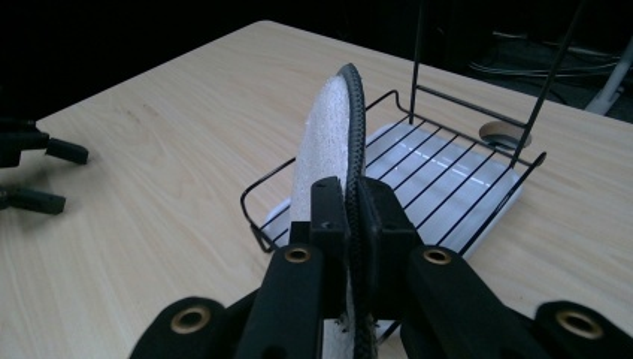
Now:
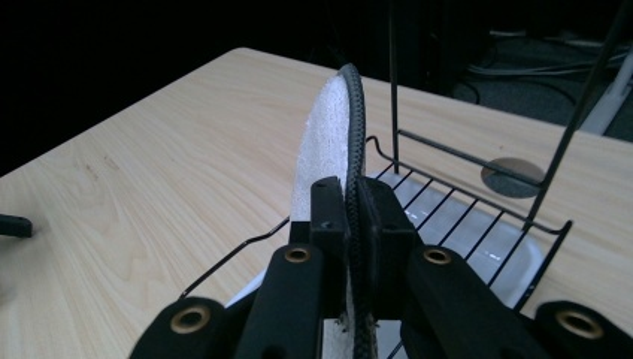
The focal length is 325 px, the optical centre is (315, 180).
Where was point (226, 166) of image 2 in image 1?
[259, 117]
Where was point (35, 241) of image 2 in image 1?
[90, 168]
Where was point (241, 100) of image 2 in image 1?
[269, 65]
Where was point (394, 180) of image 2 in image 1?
[408, 129]
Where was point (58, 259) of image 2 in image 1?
[114, 182]
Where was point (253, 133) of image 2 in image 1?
[282, 92]
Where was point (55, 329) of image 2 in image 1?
[121, 230]
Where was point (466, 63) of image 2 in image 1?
[468, 60]
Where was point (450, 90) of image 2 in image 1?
hidden
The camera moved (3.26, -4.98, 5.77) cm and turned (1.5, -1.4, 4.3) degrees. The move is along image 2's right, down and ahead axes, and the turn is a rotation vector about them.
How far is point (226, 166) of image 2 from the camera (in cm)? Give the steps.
Same point in image 1: (259, 117)
Lens distortion: small
Corrected for the turn = (259, 117) rotated by (-1.5, 1.4, -4.3) degrees = (263, 130)
Parallax in x = 263 - 226 = 37 px
Pixels from centre = 263 - 315 = -52 px
Depth = (focal length × move right - pixels from centre × move ahead) / parallax = (325 × 3.26 - (-52) × 5.77) / 37 = (1059.5 - (-300.04)) / 37 = 1359.54 / 37 = 36.7 cm
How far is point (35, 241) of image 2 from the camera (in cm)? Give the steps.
Same point in image 1: (90, 168)
Lens distortion: small
Corrected for the turn = (90, 168) rotated by (-1.5, 1.4, -4.3) degrees = (102, 193)
Parallax in x = 102 - 35 = 67 px
Pixels from centre = 102 - 315 = -213 px
Depth = (focal length × move right - pixels from centre × move ahead) / parallax = (325 × 3.26 - (-213) × 5.77) / 67 = (1059.5 - (-1229.01)) / 67 = 2288.51 / 67 = 34.2 cm
